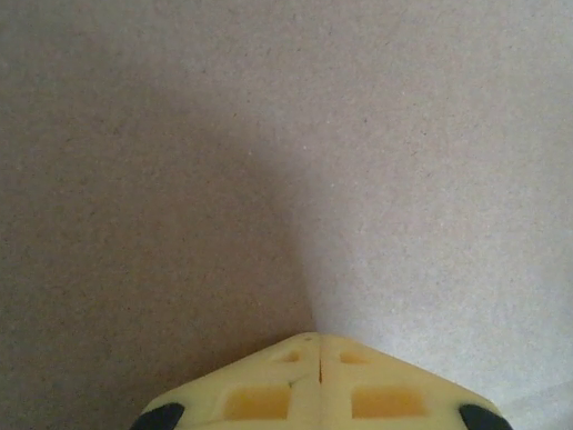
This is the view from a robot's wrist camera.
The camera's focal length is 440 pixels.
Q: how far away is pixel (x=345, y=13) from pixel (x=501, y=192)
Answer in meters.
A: Looks like 0.070m.
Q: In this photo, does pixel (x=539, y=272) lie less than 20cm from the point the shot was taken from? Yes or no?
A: Yes
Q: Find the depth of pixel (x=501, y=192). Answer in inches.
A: Somewhere near 5.0in.
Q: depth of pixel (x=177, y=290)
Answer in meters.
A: 0.085m or so.
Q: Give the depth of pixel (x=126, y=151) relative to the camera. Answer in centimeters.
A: Looks like 7.7cm.
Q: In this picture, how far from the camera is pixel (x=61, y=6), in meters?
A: Looks like 0.070m.
